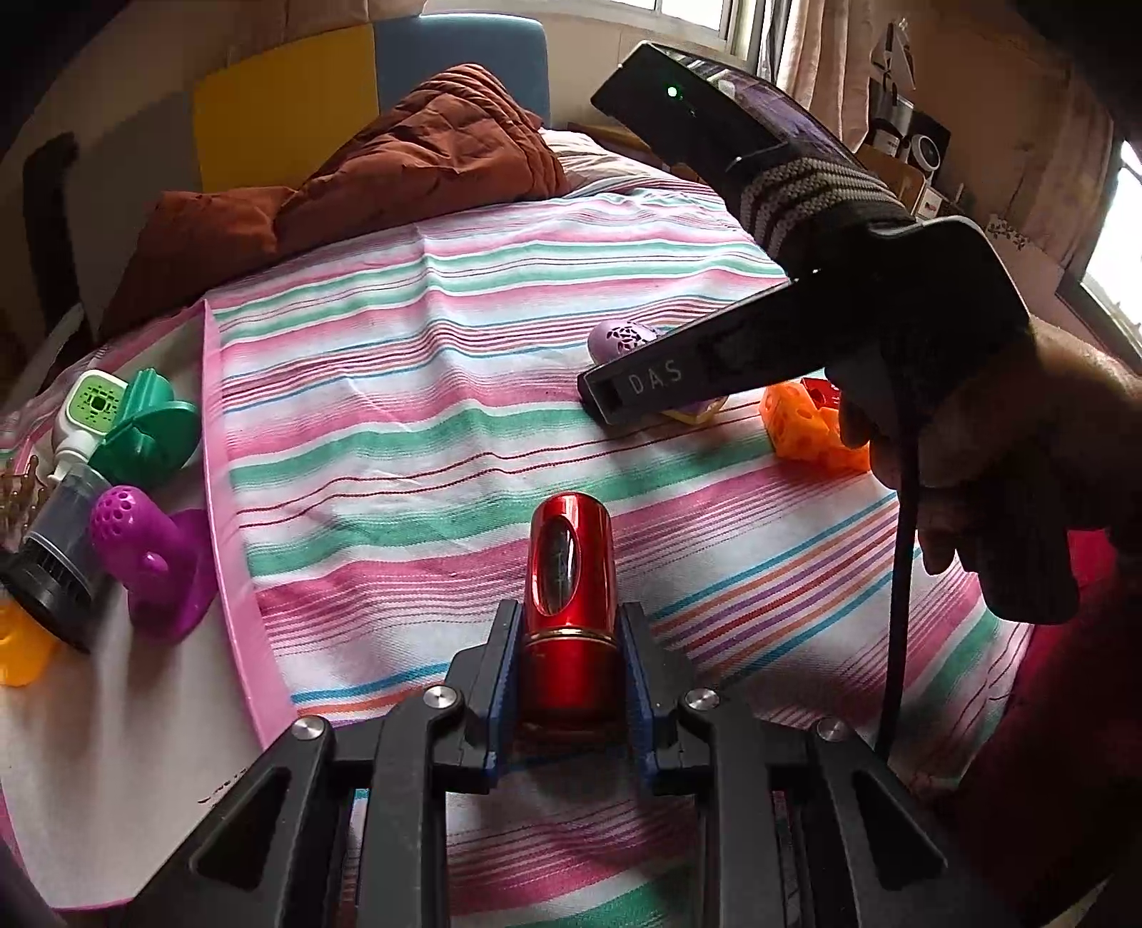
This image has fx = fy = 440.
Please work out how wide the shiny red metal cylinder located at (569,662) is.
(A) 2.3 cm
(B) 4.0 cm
(A) 2.3 cm
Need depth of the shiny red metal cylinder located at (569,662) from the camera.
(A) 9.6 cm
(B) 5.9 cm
(A) 9.6 cm
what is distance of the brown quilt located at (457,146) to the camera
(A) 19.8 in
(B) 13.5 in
(B) 13.5 in
